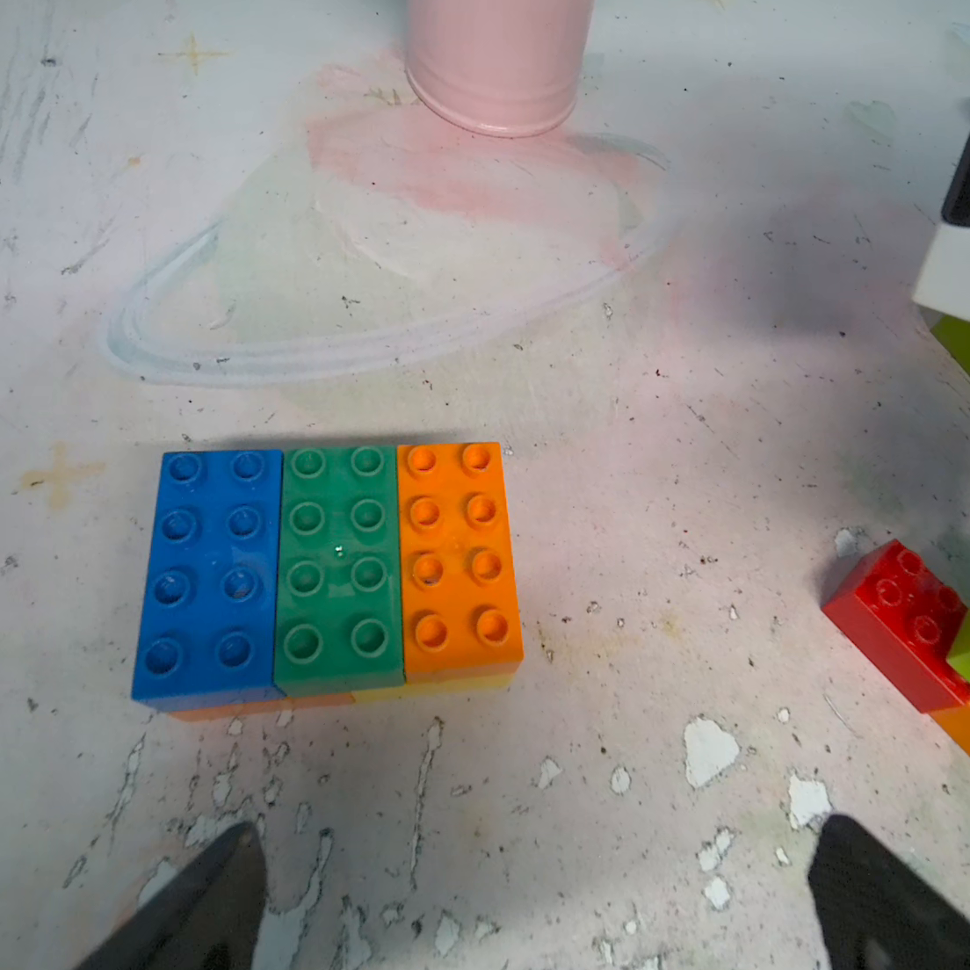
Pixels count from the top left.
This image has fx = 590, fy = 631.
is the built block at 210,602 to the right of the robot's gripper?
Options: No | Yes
No
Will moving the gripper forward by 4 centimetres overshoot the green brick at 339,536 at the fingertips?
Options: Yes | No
No
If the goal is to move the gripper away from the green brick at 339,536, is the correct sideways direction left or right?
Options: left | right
right
